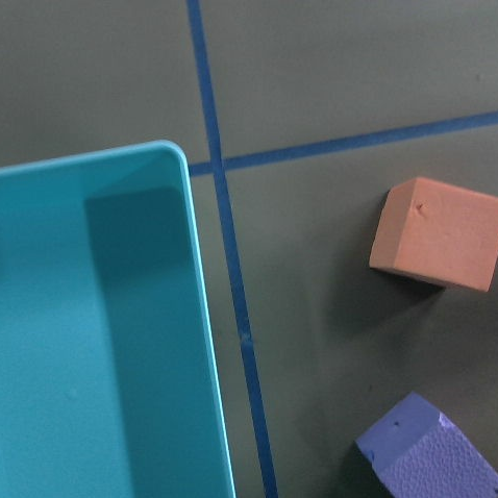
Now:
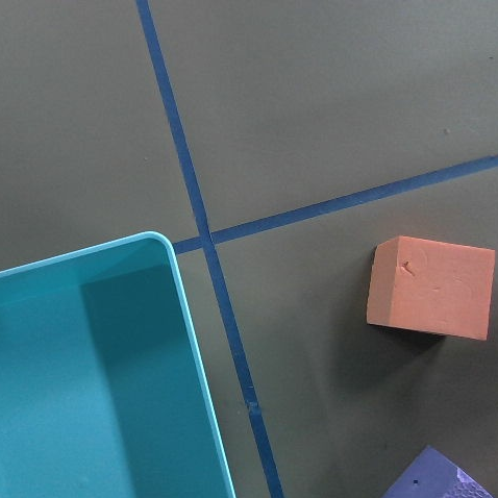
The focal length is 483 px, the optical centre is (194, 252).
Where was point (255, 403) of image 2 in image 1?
[248, 335]
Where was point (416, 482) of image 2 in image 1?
[396, 424]
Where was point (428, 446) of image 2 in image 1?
[413, 391]
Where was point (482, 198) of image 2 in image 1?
out of view
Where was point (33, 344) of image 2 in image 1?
[32, 255]
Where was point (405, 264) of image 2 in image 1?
[419, 206]
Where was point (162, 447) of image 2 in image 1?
[152, 367]
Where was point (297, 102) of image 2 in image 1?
[327, 29]
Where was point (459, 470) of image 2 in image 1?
[442, 415]
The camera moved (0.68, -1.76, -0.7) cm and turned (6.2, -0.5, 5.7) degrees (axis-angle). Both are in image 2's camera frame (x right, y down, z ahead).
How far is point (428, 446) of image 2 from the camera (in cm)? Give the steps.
In image 1: (413, 391)
Lens distortion: small
With the camera's turn undone = (413, 391) rotated by (-6.2, 0.5, -5.7) degrees = (442, 426)
Shift in y = 426 - 446 = -20 px
Pixels from centre = 426 - 252 = 174 px
Depth = (focal length × move down - pixels from centre × move ahead) / shift = (483 × (-1.76) - 174 × (-0.7)) / (-20) = (-850.08 - (-121.8)) / (-20) = -728.28 / (-20) = 36.4 cm
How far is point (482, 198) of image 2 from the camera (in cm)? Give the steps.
In image 1: out of view, so can't triangulate
Depth ≈ 38.1 cm
